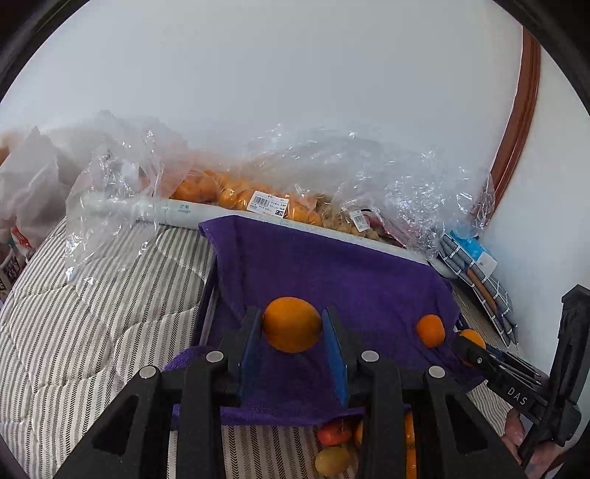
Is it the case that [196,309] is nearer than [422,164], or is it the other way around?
[196,309]

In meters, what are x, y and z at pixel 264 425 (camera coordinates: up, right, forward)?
(-0.123, -0.019, 0.129)

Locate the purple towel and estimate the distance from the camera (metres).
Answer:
(332, 276), 0.278 metres

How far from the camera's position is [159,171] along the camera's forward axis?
0.588 feet

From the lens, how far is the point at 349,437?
0.12 meters

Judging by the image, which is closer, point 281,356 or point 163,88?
point 281,356

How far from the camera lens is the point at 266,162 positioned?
35.5 centimetres

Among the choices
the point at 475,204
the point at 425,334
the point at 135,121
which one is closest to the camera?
the point at 135,121

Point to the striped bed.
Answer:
[92,313]

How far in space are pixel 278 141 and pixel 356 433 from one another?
40.0cm

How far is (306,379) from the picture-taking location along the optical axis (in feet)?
0.54

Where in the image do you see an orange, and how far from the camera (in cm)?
[292,324], 11.3 cm

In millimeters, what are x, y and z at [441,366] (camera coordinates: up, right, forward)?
(-131, 177, 200)

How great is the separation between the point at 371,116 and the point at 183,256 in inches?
15.73

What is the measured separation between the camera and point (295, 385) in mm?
156

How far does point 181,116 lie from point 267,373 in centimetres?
40.1

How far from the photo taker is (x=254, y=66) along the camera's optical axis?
276 mm

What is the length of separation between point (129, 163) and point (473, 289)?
594mm

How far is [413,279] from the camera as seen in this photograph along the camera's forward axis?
1.015 feet

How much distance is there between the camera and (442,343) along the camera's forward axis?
0.23 meters
